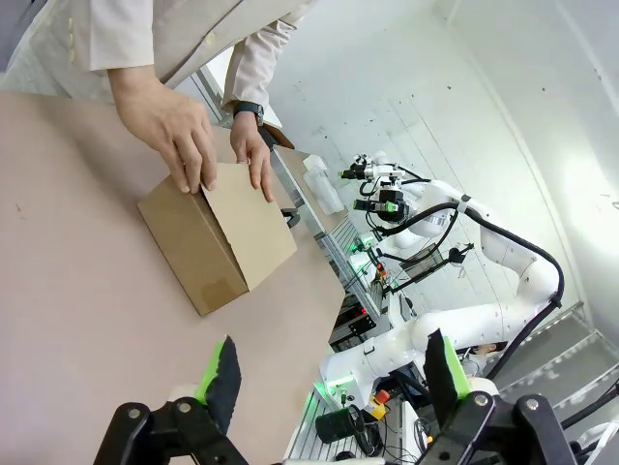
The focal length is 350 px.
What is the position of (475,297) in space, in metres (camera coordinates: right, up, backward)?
(1.738, -0.631, -3.378)

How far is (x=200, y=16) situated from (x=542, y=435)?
0.646 m

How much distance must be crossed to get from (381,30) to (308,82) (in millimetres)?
883

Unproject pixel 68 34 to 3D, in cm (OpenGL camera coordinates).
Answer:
(-39.1, 32.8, -39.9)

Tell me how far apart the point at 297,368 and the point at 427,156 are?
297.8 cm

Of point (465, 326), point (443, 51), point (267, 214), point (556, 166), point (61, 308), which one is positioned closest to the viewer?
point (61, 308)

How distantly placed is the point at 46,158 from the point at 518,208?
12.005 feet

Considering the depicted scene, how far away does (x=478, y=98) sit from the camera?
9.624 feet

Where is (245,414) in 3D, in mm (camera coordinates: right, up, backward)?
(-86, -233, -418)

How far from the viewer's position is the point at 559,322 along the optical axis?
124.96 inches

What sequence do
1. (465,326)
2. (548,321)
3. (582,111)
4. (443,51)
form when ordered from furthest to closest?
(548,321), (443,51), (582,111), (465,326)

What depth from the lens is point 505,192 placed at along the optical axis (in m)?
3.073

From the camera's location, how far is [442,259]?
8.389 feet

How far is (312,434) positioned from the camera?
77.5cm

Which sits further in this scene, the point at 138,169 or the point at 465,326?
the point at 465,326

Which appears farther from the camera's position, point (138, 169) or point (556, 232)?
point (556, 232)

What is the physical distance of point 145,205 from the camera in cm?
44.2

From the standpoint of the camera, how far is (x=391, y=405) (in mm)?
1218

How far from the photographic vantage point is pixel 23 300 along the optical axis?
0.234 m

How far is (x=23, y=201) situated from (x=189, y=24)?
1.319ft

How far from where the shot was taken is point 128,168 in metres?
0.465

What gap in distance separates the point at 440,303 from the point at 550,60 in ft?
8.396

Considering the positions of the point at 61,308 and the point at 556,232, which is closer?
the point at 61,308
